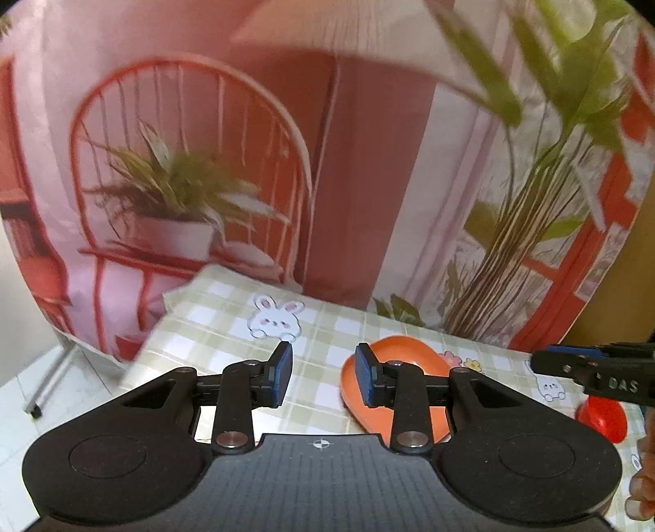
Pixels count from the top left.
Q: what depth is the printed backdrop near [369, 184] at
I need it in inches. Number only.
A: 13.4
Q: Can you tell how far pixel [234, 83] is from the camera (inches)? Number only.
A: 10.8
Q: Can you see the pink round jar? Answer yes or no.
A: no
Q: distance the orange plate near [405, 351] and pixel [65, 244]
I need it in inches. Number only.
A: 24.8
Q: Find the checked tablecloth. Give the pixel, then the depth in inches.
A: [229, 327], 14.9 in
